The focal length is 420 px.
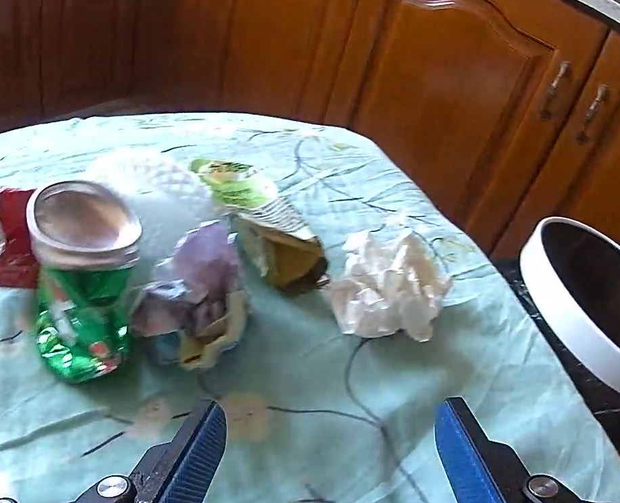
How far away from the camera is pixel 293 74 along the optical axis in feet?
2.976

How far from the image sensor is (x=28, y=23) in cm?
93.7

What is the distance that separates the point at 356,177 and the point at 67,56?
1.296 m

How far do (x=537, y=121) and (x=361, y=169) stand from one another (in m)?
0.423

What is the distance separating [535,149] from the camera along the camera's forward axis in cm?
62.0

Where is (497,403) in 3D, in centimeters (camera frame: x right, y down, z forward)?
(10.6, 8.4, 20.8)

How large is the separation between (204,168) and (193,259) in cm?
12.3

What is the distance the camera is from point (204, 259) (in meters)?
0.168

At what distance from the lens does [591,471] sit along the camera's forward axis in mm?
180

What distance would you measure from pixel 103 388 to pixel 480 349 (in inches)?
8.43

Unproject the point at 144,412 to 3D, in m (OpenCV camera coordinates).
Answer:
(-0.075, 0.070, 0.166)

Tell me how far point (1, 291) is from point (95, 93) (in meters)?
1.392

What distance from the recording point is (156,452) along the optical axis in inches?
3.34

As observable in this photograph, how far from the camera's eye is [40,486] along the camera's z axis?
0.125 meters

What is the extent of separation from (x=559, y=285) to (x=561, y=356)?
5.3cm

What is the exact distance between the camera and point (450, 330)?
0.807 ft

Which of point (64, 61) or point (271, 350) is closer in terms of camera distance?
point (271, 350)

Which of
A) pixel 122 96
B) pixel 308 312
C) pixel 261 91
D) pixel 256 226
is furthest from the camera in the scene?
pixel 122 96

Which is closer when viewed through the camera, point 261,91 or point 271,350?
point 271,350

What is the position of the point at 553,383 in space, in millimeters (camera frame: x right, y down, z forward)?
(158, 82, 227)

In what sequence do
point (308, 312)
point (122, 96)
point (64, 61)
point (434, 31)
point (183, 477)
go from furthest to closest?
point (122, 96)
point (64, 61)
point (434, 31)
point (308, 312)
point (183, 477)

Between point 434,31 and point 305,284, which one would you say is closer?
point 305,284

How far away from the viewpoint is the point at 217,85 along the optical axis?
1.092m
